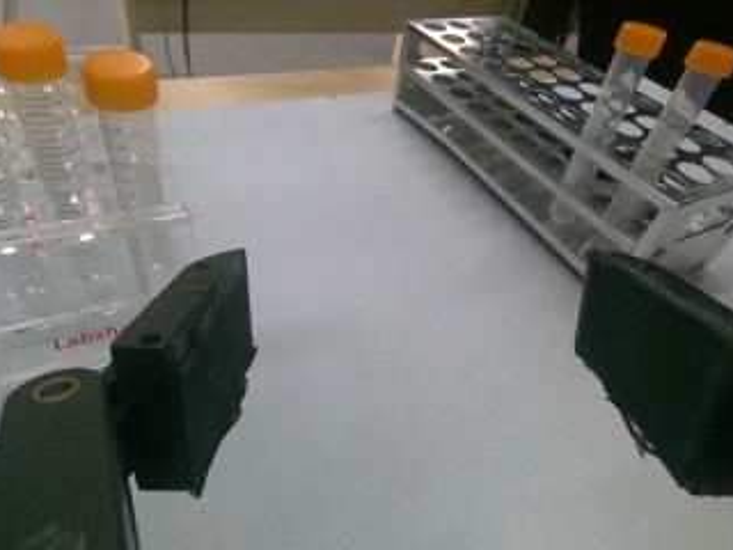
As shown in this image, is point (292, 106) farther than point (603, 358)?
Yes

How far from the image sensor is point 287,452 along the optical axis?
0.636ft

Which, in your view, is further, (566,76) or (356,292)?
(566,76)

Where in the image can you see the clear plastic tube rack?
[51,310]

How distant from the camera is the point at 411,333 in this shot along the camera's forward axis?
0.812 feet

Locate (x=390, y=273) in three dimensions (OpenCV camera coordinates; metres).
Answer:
(0.013, -0.001, 0.277)

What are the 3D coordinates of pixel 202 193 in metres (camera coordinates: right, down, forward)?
(-0.100, -0.050, 0.304)

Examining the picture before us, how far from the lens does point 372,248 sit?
0.291 meters

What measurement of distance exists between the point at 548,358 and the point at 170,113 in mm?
313

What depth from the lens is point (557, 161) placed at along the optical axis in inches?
12.08

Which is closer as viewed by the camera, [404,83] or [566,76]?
[566,76]

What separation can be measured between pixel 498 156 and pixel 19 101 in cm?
27.3

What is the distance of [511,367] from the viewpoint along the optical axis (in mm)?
241

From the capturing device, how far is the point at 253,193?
1.022 feet

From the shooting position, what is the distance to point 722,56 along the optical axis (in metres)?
0.231

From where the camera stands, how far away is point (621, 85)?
0.252 meters

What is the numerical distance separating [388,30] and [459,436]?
164.7 cm

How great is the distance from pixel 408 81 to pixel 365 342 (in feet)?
0.805
